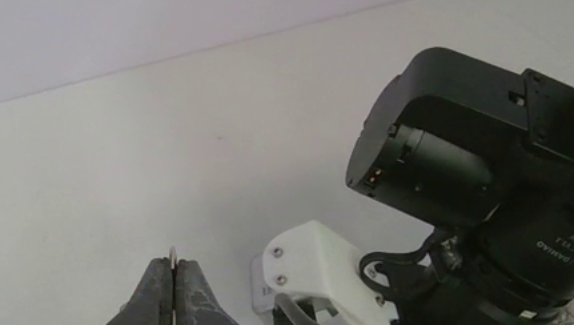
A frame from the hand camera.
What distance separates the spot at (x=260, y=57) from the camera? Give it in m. 0.743 meters.
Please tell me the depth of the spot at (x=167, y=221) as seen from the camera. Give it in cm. 53.9 centimeters.
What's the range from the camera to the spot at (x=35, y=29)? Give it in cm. 63.1 centimeters.
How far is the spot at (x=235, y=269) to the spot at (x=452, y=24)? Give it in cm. 47.5 centimeters.
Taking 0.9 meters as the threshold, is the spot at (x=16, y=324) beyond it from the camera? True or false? False.
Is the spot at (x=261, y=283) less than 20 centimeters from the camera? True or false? False.
